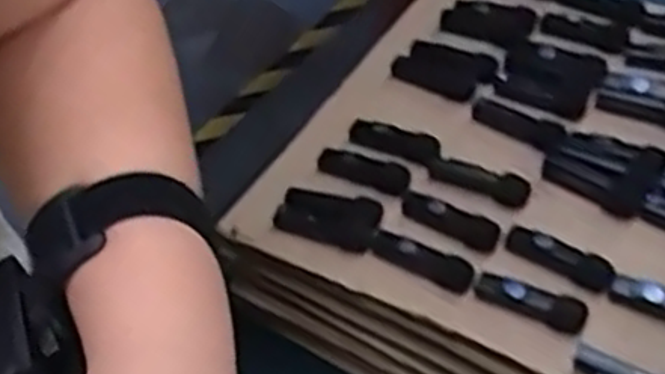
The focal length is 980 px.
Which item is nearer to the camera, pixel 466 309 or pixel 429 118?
pixel 466 309

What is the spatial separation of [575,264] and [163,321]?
0.347m

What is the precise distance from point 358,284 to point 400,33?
22.7 centimetres

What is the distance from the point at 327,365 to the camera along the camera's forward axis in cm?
70.1

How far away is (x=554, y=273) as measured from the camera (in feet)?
1.985

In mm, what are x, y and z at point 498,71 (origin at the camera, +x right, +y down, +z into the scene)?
(118, -83, 720)

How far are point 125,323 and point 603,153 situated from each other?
42.8cm

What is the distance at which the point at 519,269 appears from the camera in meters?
0.610

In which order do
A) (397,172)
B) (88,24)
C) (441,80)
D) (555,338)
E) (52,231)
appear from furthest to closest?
(441,80), (397,172), (555,338), (88,24), (52,231)

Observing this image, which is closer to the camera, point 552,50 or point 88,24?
point 88,24

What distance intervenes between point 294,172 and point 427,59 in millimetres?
145

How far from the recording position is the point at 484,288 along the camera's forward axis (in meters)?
0.593

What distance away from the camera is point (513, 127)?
2.242ft

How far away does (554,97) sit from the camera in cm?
69.9

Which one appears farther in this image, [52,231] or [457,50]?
[457,50]

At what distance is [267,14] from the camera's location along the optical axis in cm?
210.3

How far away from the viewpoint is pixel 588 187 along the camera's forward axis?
0.645 meters

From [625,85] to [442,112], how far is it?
12.7cm

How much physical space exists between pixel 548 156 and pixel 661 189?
2.86 inches

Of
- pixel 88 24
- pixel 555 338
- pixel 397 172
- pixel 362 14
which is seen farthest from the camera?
pixel 362 14

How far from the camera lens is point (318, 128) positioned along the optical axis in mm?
689

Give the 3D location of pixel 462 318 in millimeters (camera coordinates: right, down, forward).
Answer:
(76, 78, 584)

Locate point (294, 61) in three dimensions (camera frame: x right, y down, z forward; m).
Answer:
(-0.078, -0.257, 2.004)
